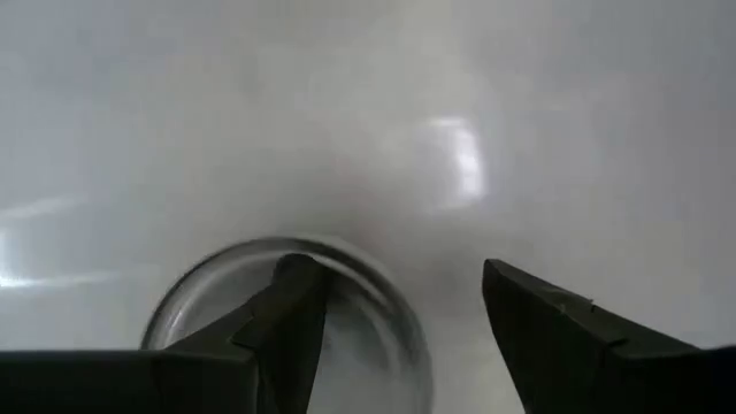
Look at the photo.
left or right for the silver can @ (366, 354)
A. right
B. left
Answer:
B
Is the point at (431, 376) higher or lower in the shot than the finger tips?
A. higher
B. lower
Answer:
B
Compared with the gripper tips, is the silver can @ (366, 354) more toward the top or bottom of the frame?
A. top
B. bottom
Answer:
B
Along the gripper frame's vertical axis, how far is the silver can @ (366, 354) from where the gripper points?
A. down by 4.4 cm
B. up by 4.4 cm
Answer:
A
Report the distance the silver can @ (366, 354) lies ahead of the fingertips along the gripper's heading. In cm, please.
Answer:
1.6 cm
